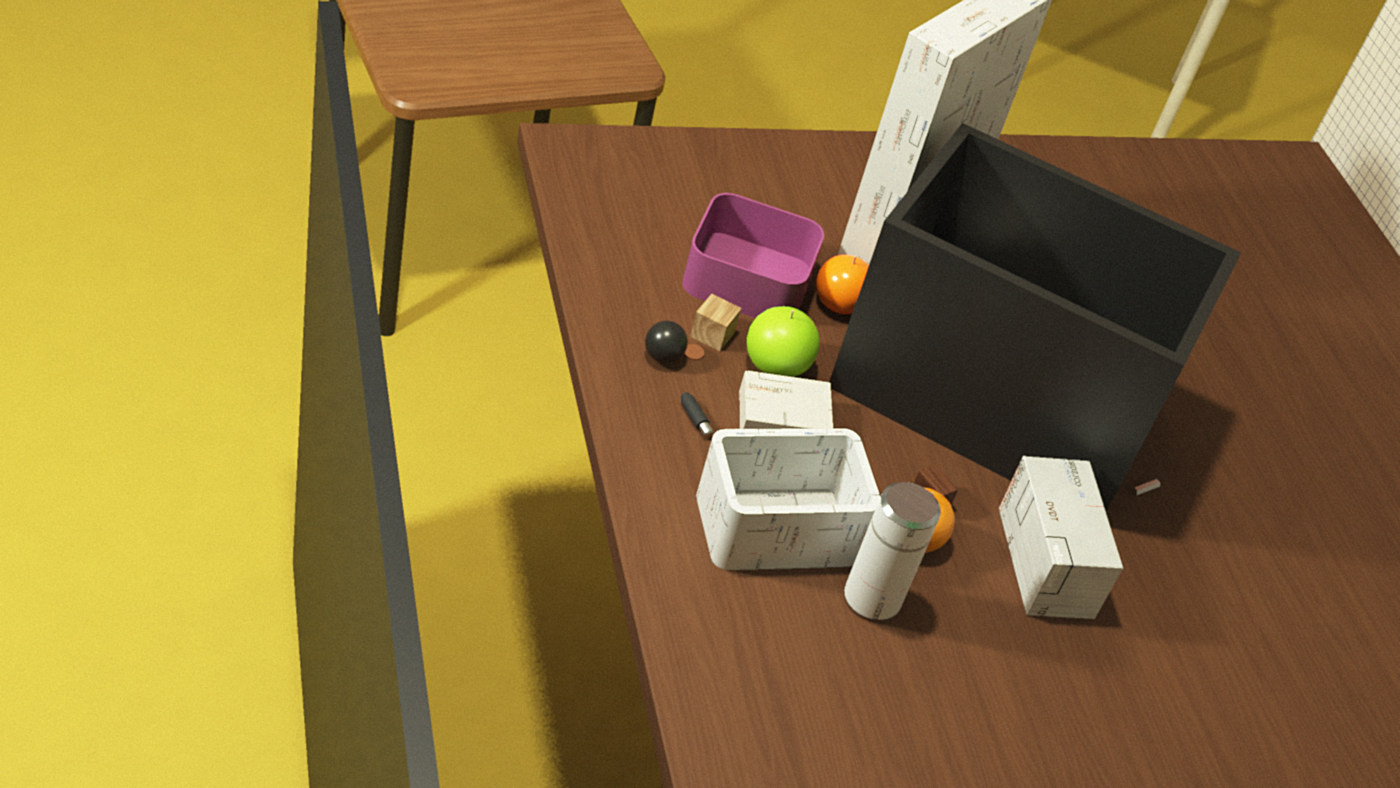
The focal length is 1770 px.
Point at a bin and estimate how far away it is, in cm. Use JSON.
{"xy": [752, 255], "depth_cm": 190.4}
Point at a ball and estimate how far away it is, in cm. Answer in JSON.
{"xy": [666, 342], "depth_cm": 173.3}
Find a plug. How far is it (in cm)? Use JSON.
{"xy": [696, 414], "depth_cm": 170.3}
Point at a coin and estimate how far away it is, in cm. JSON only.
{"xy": [694, 352], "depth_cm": 178.0}
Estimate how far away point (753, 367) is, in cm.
178.4
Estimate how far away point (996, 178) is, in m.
1.774
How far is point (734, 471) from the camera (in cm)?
163.6
